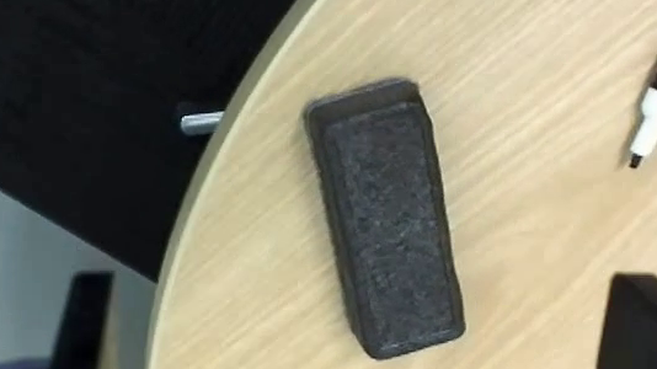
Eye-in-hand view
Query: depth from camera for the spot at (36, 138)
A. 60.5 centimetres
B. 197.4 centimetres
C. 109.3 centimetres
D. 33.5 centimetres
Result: C
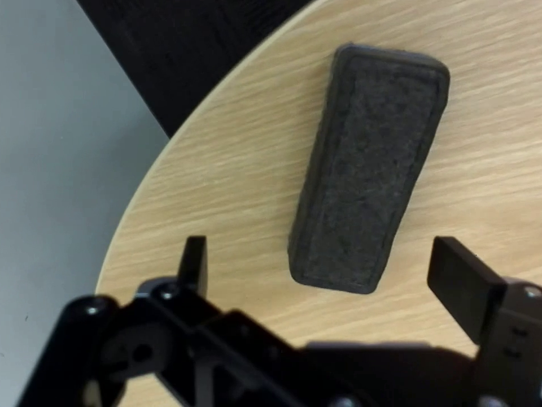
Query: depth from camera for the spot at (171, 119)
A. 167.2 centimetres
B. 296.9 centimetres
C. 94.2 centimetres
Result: C
